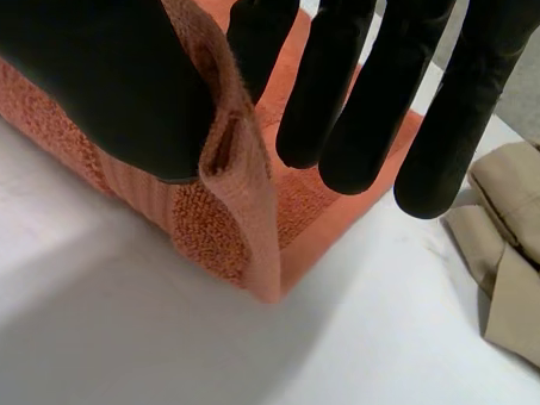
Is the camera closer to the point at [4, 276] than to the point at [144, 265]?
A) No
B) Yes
B)
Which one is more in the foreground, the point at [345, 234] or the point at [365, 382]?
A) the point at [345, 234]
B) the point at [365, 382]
B)
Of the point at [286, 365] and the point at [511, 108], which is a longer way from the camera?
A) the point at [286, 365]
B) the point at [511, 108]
B)
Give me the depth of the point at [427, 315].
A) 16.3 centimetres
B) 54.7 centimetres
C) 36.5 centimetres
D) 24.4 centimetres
D)
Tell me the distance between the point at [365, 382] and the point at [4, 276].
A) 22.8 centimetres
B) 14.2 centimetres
B)
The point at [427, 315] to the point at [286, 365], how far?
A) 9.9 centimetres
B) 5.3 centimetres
A)
